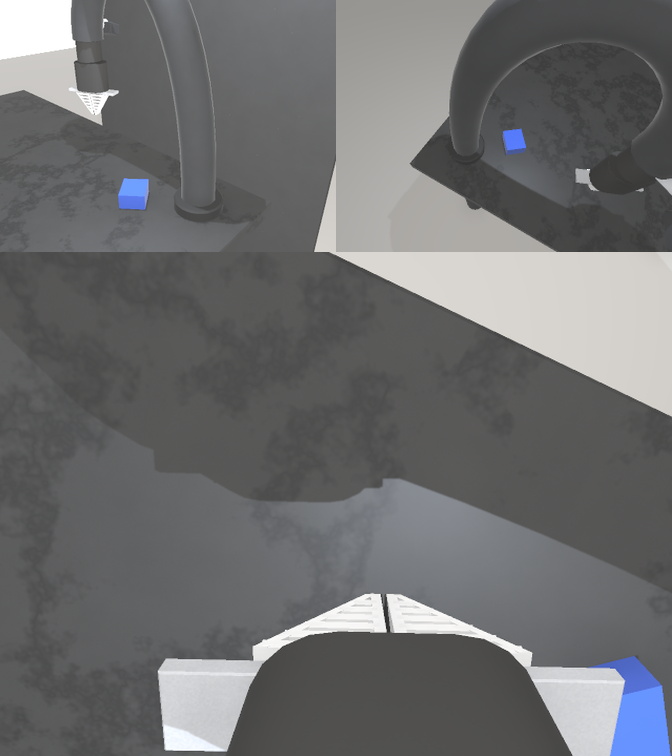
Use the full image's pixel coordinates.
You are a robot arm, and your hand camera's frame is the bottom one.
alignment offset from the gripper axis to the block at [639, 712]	Right: 151 millimetres; down: 110 millimetres
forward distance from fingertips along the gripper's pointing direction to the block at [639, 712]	82 millimetres
